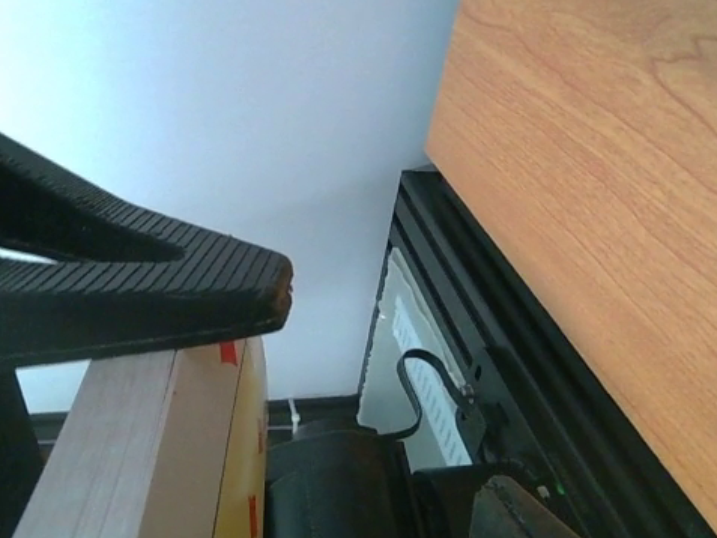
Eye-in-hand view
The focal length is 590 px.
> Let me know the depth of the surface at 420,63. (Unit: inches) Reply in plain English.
In camera coordinates, the surface at 420,63 has a depth of 18.2 inches.
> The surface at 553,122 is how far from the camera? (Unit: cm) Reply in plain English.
The surface at 553,122 appears at a camera distance of 29.2 centimeters.
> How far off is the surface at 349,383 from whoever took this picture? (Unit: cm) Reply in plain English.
In camera coordinates, the surface at 349,383 has a depth of 66.9 centimeters.
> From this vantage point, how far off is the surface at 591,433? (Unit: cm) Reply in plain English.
The surface at 591,433 sits 27.4 centimeters from the camera.
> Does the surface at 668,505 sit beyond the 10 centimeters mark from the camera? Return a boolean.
True
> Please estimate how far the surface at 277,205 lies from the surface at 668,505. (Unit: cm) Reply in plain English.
The surface at 277,205 and the surface at 668,505 are 36.8 centimeters apart.
